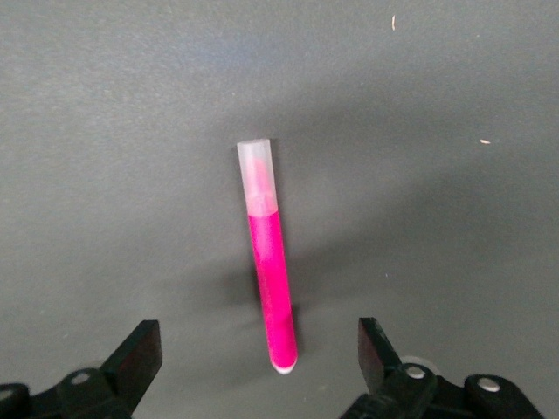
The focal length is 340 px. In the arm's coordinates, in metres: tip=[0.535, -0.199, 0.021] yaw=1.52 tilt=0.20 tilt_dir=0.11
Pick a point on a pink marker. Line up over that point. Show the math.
Pink marker: pixel (255, 154)
Going straight down, the gripper lands at: (262, 313)
Offset right in the picture ≈ 0.001 m
Offset up in the picture ≈ 0.087 m
Picture right, in the arm's axes = (cos(yaw), sin(yaw)) = (cos(1.52), sin(1.52)) = (0.051, 0.999)
Picture up, in the arm's axes = (-sin(yaw), cos(yaw)) = (-0.999, 0.051)
Move = offset right × picture right + offset up × picture up = 0.001 × (0.051, 0.999) + 0.087 × (-0.999, 0.051) = (-0.087, 0.005) m
New position = tip + move = (0.535, -0.199) + (-0.087, 0.005) = (0.448, -0.194) m
Distance to move = √((-0.087)² + 0.005²) = 0.087 m
Lined up before the move (within 0.02 m)? 0.087 ≥ 0.02, so no
